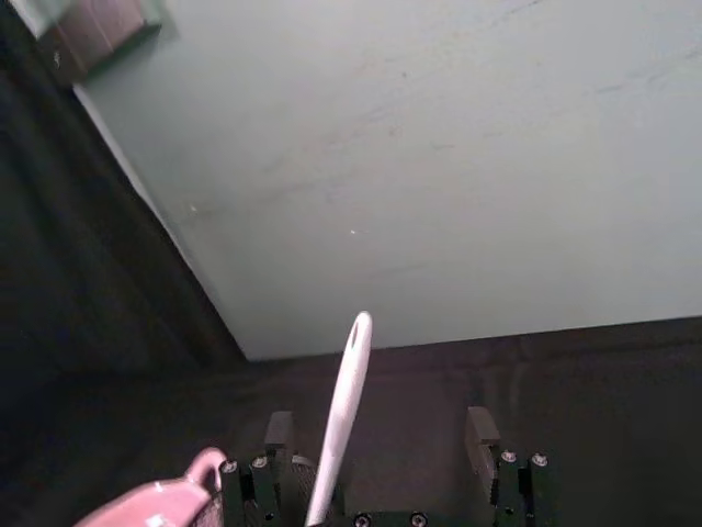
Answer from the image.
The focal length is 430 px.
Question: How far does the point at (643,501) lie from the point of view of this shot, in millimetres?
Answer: 251 millimetres.

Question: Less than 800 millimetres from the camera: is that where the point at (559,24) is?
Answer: Yes.

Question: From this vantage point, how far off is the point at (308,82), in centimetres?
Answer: 67.8 centimetres.

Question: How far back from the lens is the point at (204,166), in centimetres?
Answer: 83.0 centimetres.

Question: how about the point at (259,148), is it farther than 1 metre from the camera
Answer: No.

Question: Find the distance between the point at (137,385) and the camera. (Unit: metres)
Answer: 0.649 metres.

